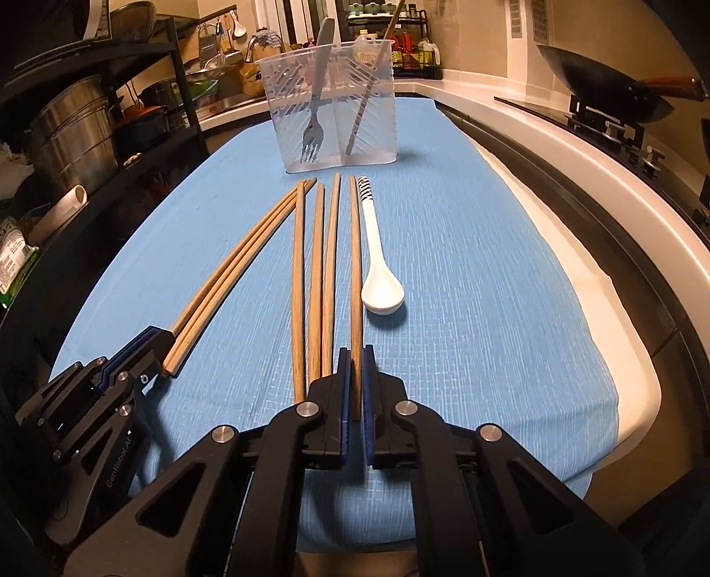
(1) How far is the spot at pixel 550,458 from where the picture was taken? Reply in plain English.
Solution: Measured from the camera, the spot at pixel 550,458 is 80 mm away.
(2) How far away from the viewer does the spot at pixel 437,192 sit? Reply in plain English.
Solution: In camera coordinates, the spot at pixel 437,192 has a depth of 237 mm.
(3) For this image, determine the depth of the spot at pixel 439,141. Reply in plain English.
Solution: The camera depth at the spot at pixel 439,141 is 349 mm.
